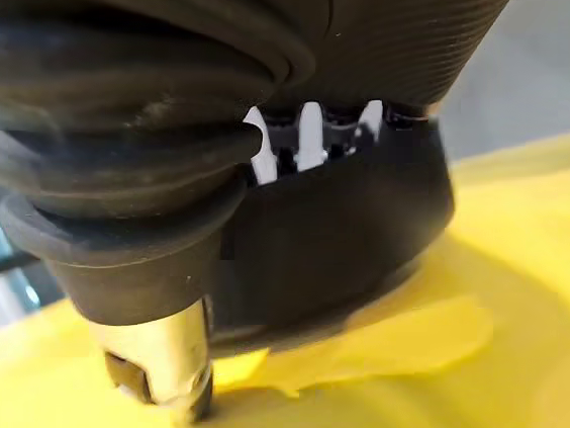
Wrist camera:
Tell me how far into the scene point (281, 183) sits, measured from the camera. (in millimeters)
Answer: 93
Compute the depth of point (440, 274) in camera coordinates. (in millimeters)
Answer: 125
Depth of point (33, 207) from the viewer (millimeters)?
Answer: 54
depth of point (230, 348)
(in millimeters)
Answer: 96
